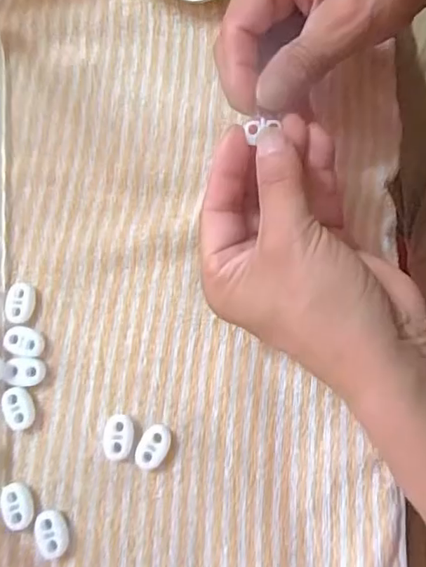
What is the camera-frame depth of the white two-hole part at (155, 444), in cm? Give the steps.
Edges: (164, 425), (142, 469)
Physical size across the line of sight ≈ 2.6 cm
Size in pixels = √((164 − 142)² + (469 − 425)²) = 49 px
Focal length ≈ 530 px
Distance from the camera = focal length × physical size / size in pixels = 530 × 2.6 / 49 = 28.1 cm
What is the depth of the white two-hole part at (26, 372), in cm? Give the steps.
Edges: (6, 372), (46, 372)
Physical size across the line of sight ≈ 2.2 cm
Size in pixels = 46 − 6 = 40 px
Distance from the camera = focal length × physical size / size in pixels = 530 × 2.2 / 40 = 29.1 cm
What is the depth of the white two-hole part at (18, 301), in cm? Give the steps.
Edges: (20, 282), (20, 325)
Physical size across the line of sight ≈ 2.4 cm
Size in pixels = 325 − 282 = 43 px
Distance from the camera = focal length × physical size / size in pixels = 530 × 2.4 / 43 = 29.6 cm
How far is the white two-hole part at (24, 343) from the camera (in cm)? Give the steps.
Edges: (2, 341), (45, 341)
Physical size across the line of sight ≈ 2.4 cm
Size in pixels = 45 − 2 = 43 px
Distance from the camera = focal length × physical size / size in pixels = 530 × 2.4 / 43 = 29.6 cm
